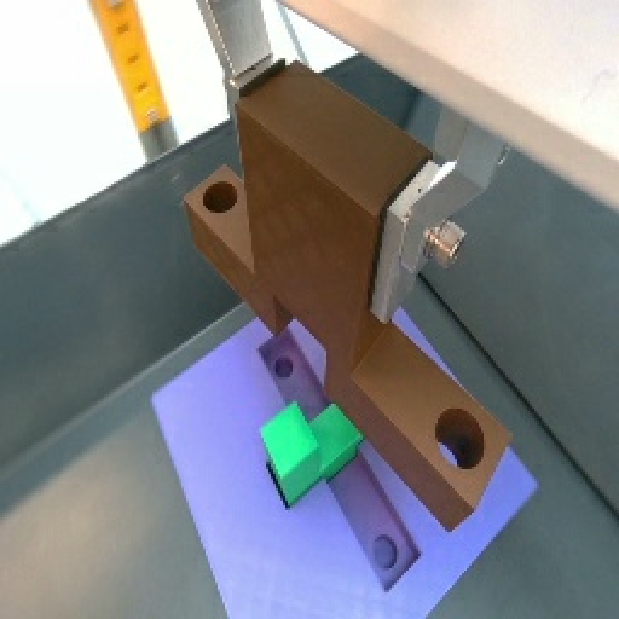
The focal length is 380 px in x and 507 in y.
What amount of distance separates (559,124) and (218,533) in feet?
0.945

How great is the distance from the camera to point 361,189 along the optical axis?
106mm

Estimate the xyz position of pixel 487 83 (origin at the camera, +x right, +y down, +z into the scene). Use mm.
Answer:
(33, -30, 67)

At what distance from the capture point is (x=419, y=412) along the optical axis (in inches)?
5.96

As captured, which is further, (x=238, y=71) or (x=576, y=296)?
(x=576, y=296)

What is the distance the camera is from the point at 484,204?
387 millimetres

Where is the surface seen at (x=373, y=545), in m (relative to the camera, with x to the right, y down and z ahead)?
(0.055, 0.138, 0.293)

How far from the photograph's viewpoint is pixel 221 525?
0.286 metres

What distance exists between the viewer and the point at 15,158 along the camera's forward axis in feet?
1.308

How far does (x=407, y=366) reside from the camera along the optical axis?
0.527 ft

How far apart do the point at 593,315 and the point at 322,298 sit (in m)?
0.308

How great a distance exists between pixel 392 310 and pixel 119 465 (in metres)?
0.336

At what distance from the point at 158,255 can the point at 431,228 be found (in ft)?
1.014

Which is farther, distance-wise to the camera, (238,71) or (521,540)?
(521,540)

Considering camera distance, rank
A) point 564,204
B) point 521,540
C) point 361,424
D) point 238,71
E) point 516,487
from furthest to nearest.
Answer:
1. point 564,204
2. point 521,540
3. point 516,487
4. point 361,424
5. point 238,71

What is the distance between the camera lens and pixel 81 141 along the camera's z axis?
0.399 meters

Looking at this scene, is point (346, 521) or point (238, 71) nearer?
point (238, 71)

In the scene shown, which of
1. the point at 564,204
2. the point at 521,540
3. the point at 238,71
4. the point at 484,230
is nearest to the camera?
the point at 238,71

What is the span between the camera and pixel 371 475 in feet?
1.003

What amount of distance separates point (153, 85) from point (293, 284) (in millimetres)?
281

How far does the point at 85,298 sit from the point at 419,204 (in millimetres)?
326

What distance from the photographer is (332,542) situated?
0.276 metres

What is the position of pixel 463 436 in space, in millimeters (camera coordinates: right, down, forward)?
(70, 42, 164)
